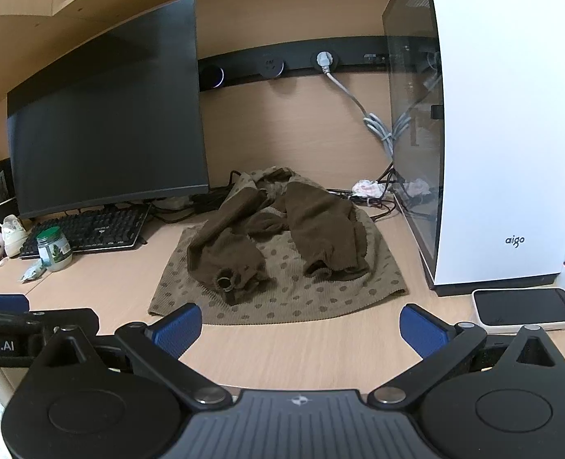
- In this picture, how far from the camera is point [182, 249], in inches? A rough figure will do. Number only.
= 19
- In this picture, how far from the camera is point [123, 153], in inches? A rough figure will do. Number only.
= 22
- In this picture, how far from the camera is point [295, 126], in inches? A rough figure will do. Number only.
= 27
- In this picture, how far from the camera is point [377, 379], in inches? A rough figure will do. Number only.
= 9
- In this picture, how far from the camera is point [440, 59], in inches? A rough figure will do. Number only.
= 9
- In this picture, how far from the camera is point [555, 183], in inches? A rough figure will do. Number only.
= 10
